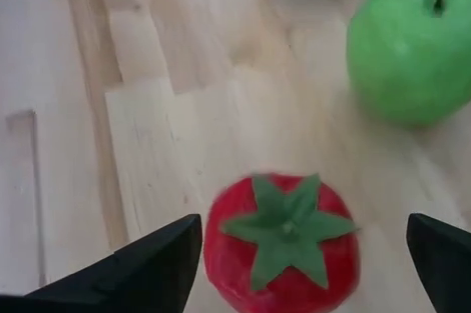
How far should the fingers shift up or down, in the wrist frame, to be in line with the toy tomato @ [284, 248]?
down: 0.9 cm

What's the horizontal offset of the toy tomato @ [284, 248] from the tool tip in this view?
left: 0.8 cm

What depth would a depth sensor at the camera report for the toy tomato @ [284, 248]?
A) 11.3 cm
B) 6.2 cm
A

